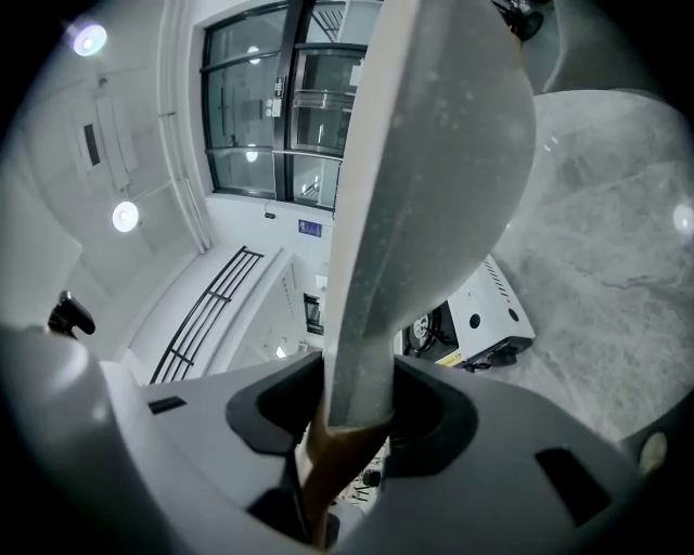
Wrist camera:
How far back from the lens is the stove seen at (473, 321)? Tell me briefly.
=> 23 cm, roughly.
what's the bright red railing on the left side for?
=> The railing there is black, not red, and it looks like a guard rail along a raised edge.
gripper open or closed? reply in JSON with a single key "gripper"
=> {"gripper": "closed"}
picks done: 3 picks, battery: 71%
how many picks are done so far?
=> 3 picks
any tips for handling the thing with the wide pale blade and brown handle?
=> Keep a firm grip on the handle and turn it slowly so the wide blade doesn't swing into anything nearby.
